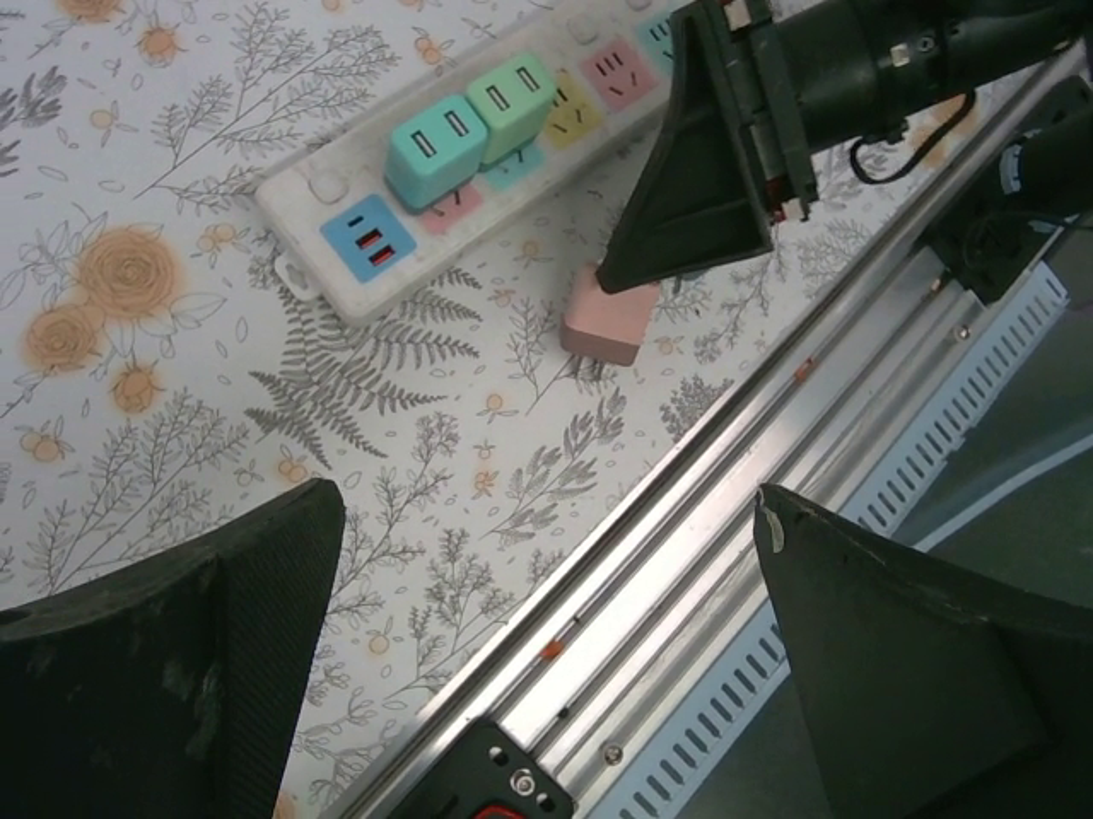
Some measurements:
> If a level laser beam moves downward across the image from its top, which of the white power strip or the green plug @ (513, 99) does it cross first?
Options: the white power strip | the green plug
the green plug
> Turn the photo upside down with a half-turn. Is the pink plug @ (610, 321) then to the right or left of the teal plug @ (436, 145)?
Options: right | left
left
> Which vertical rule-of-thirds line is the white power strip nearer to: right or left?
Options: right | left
left
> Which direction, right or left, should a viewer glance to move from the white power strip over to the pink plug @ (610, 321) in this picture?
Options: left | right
right
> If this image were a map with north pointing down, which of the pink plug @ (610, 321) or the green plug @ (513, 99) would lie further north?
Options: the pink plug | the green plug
the pink plug
